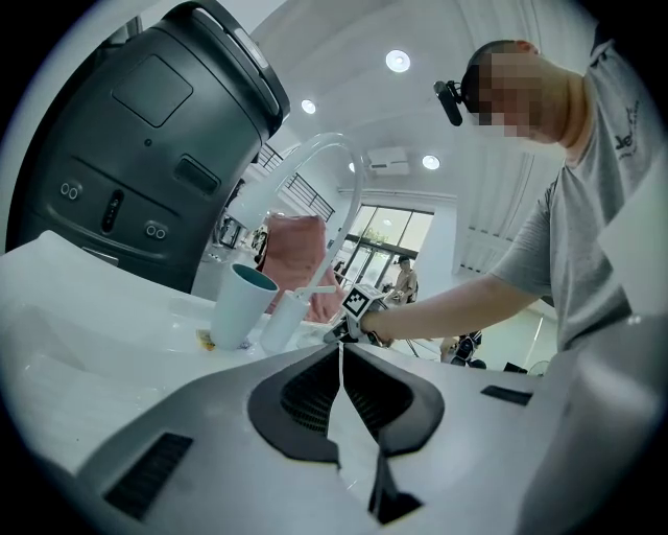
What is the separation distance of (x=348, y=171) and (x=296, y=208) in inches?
117.39

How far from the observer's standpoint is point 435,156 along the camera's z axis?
3.523 m

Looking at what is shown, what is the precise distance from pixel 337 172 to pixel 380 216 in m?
2.889

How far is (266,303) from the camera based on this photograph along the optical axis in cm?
21.2

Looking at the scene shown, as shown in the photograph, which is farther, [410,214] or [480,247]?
[410,214]

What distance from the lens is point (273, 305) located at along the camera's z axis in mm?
809

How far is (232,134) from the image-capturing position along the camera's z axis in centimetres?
29.4

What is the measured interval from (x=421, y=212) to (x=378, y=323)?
655.8 cm

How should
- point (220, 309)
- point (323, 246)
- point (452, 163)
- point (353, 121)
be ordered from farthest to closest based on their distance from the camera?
1. point (353, 121)
2. point (452, 163)
3. point (323, 246)
4. point (220, 309)

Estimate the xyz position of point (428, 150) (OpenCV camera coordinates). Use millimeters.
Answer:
(2789, -3542, 3819)

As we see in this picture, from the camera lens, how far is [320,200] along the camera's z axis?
6.963 m

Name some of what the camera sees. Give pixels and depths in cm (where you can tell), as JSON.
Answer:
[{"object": "faucet", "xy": [309, 148]}, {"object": "cup", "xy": [237, 303], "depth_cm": 18.9}]

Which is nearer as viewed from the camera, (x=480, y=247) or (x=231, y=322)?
(x=231, y=322)

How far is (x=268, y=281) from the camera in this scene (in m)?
0.250

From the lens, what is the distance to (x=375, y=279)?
5.653 meters

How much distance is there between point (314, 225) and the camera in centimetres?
74.0

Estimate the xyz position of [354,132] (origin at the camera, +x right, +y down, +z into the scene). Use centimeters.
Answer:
(59.7, -481.6, 465.6)

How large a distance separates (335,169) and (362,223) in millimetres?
2787
